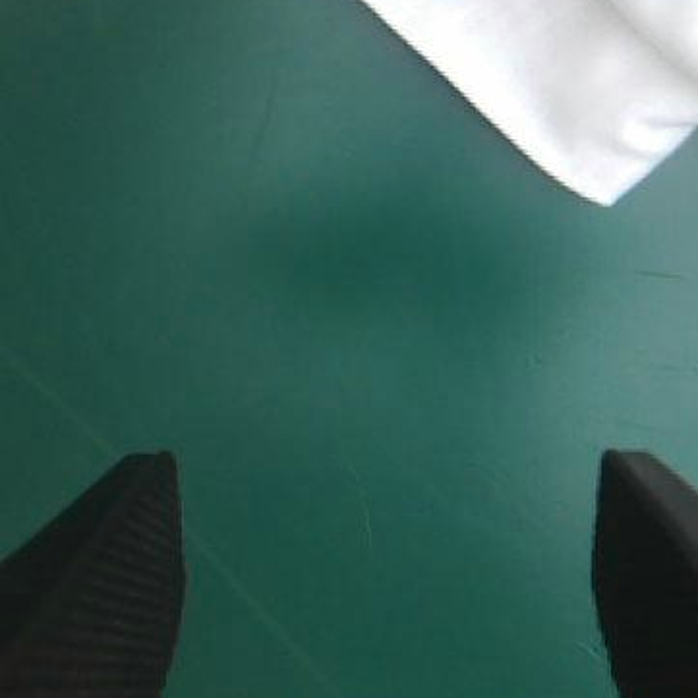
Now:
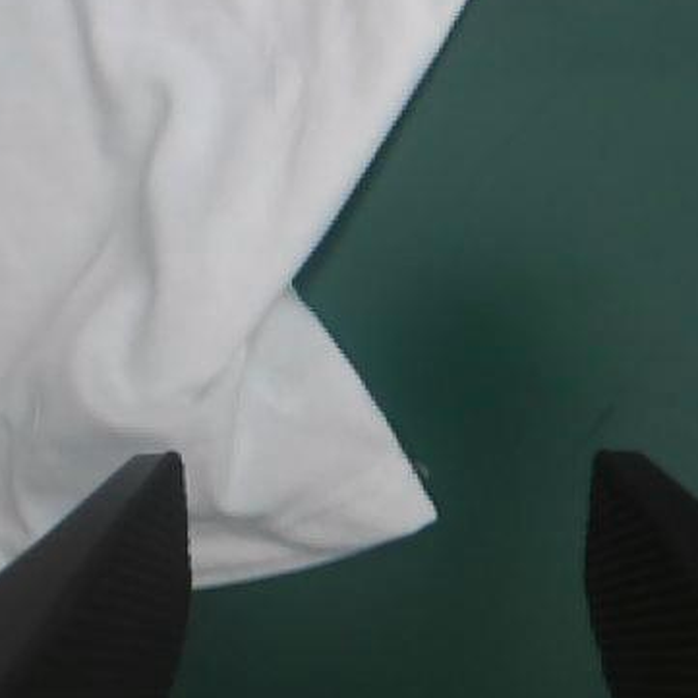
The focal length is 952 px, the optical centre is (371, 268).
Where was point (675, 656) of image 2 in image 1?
on the gripper
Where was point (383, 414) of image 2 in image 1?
out of view
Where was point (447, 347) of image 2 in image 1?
out of view
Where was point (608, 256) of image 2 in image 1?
out of view
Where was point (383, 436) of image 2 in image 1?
out of view
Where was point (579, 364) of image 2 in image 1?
out of view
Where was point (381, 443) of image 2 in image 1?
out of view
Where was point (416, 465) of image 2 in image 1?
out of view
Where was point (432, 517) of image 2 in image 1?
out of view
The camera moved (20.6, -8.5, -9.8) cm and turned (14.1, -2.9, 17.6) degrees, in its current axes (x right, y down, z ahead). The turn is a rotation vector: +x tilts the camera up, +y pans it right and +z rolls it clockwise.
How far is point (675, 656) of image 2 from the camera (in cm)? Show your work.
In image 1: it moves with the camera, so can't triangulate
Estimated depth ≈ 9.2 cm
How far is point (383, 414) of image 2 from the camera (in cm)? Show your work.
In image 1: out of view, so can't triangulate
Estimated depth ≈ 28.6 cm
